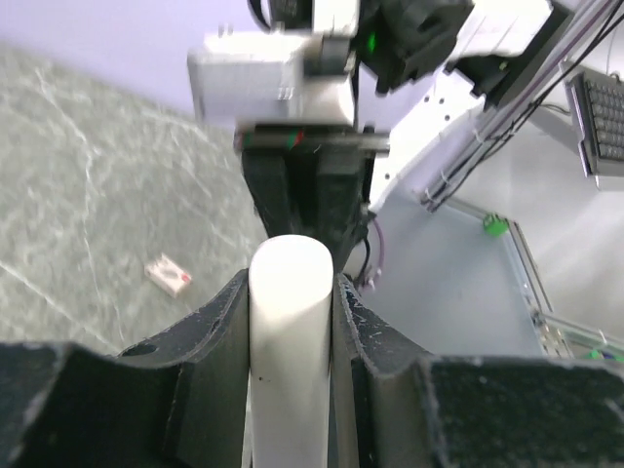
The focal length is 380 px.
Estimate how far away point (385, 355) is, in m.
0.07
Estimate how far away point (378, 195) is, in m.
0.49
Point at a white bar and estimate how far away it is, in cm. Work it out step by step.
Location: (291, 268)
Edges: (250, 351), (329, 351)
Size in pixels = 329 - 250 = 79 px
Physical size ~ 2.6 cm
Depth = focal length * physical size / size in pixels = 380 * 2.6 / 79 = 12.5 cm
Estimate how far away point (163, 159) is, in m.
0.63
